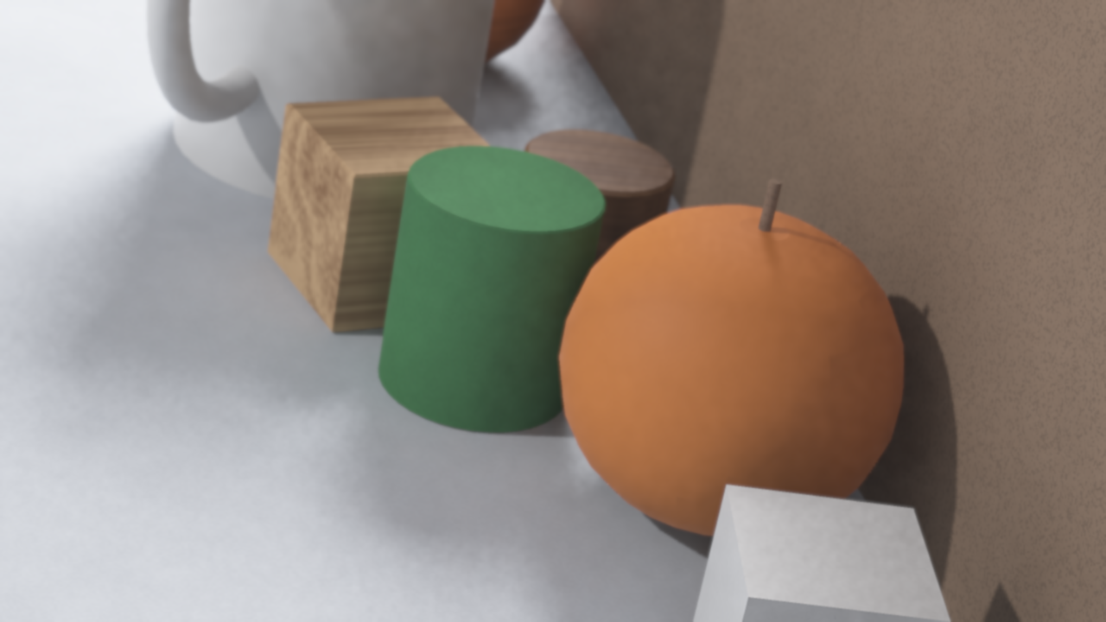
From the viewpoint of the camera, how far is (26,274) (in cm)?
48.2

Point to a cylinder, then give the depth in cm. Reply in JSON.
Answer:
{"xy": [486, 286], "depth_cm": 43.9}

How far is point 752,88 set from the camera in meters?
0.528

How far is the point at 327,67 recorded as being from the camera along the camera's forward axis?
0.520m

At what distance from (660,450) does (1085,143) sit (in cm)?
9.5

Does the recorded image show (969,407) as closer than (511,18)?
Yes

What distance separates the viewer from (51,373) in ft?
1.466

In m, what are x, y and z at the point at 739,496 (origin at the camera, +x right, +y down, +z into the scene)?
(0.033, 0.033, 0.384)

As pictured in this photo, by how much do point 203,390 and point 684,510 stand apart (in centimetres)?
10.6

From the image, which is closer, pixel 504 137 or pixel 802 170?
pixel 802 170

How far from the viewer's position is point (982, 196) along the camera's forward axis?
1.353ft

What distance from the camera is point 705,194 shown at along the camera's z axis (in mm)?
556

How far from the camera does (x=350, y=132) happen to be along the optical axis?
48.4cm

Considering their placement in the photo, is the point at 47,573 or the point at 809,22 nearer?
the point at 47,573

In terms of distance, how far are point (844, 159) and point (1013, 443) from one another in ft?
0.322

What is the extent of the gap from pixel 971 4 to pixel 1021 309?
63mm

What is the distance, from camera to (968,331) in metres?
0.416

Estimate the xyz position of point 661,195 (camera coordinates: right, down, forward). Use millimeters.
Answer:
(25, -26, 500)
